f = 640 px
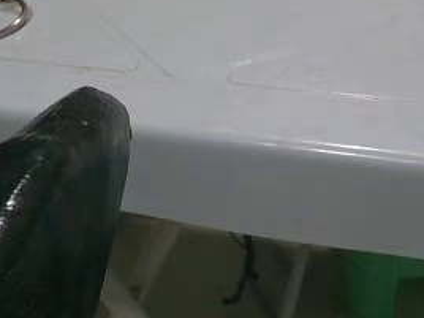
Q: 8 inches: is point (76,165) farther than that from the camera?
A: No
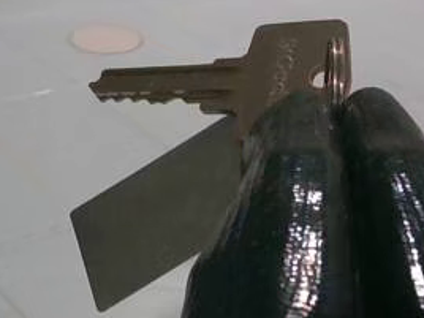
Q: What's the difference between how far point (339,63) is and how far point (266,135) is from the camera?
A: 1.4 inches
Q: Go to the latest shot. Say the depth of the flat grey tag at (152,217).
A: 6.2 inches
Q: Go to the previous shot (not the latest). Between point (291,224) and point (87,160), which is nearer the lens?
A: Point (87,160)
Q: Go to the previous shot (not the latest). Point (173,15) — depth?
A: 11.8 inches
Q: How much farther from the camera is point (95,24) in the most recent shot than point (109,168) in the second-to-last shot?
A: 14.1 inches
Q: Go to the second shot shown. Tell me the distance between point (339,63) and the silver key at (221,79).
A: 1.1 inches
